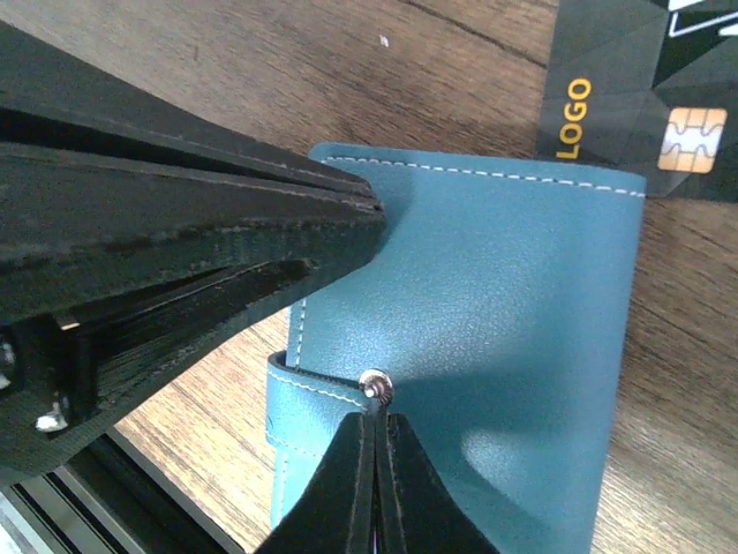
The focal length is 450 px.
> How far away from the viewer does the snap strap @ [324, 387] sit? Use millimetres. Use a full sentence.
The range from the camera to the snap strap @ [324, 387] is 100 millimetres.
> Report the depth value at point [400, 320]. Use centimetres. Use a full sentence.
Relative to the camera, point [400, 320] sits at a depth of 9.3 centimetres.
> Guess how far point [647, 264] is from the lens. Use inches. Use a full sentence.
The depth of point [647, 264] is 3.5 inches.
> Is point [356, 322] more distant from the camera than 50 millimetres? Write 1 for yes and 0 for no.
1
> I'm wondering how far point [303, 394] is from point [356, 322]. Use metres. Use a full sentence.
distance from point [356, 322] to point [303, 394] is roughly 0.022 metres
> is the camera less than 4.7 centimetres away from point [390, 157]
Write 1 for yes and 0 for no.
0
